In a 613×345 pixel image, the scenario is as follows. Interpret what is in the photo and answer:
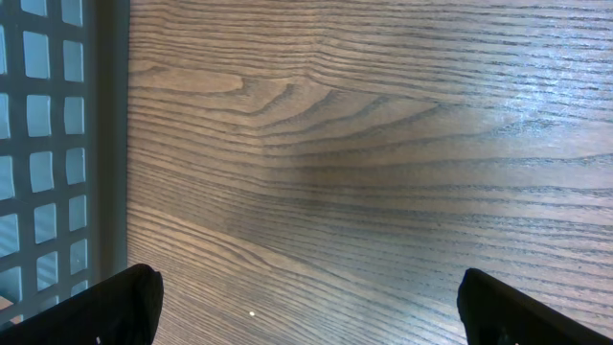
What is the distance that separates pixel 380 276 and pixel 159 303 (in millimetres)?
146

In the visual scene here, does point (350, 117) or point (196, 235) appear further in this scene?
point (196, 235)

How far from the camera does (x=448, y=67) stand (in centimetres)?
17.2

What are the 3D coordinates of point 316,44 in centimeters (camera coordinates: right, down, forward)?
(0.6, -8.2, 19.8)

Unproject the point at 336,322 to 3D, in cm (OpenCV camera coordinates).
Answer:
(2.1, 10.8, 22.5)

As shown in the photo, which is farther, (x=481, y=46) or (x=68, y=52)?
(x=68, y=52)

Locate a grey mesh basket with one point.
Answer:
(48, 144)

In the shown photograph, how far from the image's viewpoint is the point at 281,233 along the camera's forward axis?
0.230 m

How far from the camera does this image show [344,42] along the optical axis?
191 mm

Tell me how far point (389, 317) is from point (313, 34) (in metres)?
0.193

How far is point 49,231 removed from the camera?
21.2cm

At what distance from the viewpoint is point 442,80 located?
0.175m

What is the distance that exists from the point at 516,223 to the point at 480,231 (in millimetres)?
19

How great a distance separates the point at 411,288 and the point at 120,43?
285mm

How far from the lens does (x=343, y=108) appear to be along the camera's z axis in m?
0.198

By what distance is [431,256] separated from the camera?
7.56 inches

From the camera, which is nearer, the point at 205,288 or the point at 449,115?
the point at 449,115

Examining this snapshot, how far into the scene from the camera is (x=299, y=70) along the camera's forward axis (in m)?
0.205
